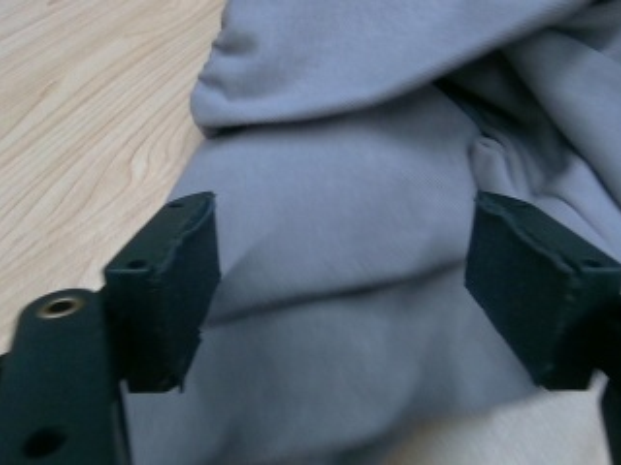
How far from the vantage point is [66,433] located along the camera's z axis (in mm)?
49

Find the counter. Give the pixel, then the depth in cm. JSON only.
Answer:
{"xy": [22, 146], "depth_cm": 18.6}

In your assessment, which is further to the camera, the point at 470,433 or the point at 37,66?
the point at 37,66

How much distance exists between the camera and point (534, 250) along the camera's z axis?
3.11 inches

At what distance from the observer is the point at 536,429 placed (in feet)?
0.404

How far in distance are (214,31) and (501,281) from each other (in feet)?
0.671

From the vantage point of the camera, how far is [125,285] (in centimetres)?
7.3

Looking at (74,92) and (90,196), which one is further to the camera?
(74,92)

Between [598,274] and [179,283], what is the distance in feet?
0.245

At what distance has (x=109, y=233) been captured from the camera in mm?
162

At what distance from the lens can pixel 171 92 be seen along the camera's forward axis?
20.3 cm

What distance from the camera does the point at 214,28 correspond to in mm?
229

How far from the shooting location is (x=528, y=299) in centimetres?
8.1

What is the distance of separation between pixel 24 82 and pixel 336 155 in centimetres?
16.5

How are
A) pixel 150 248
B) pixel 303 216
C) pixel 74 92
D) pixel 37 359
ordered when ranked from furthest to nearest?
pixel 74 92 > pixel 303 216 > pixel 150 248 > pixel 37 359

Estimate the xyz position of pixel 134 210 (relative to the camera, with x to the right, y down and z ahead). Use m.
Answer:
(-0.070, -0.009, 0.167)

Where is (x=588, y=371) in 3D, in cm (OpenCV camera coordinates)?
(5.1, 2.5, 7.6)

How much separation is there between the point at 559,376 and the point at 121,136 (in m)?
0.185
